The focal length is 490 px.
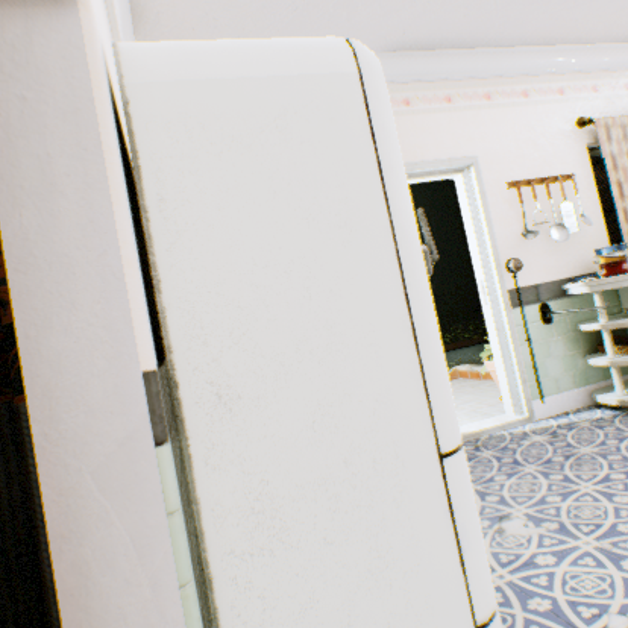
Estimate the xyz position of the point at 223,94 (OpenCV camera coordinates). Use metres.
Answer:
(-0.25, -0.60, 1.30)

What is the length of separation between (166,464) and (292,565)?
432mm

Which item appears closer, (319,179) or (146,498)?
(146,498)

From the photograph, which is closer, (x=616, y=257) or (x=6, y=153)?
(x=6, y=153)

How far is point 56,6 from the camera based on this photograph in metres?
1.11

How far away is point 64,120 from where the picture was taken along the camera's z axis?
1.10 m

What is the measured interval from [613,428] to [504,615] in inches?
90.9

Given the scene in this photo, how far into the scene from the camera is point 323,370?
1.32 m

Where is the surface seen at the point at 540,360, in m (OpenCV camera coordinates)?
(1.94, 0.39, 4.20)

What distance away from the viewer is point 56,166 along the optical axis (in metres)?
1.09

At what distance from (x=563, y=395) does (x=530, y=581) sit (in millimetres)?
2634

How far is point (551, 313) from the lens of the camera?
416cm

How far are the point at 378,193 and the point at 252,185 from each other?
1.21 ft

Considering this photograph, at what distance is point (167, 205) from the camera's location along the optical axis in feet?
4.07

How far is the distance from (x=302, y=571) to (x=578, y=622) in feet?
3.53

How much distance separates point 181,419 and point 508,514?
203cm

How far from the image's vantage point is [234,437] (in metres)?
1.25

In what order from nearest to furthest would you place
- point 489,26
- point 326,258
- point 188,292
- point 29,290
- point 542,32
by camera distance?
point 29,290 → point 188,292 → point 326,258 → point 489,26 → point 542,32

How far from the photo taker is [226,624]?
47.8 inches

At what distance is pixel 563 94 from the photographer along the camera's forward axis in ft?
14.7

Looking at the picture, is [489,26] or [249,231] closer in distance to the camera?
[249,231]

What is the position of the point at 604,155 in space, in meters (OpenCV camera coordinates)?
(2.66, -1.46, 4.42)

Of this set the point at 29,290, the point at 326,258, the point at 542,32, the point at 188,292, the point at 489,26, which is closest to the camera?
the point at 29,290
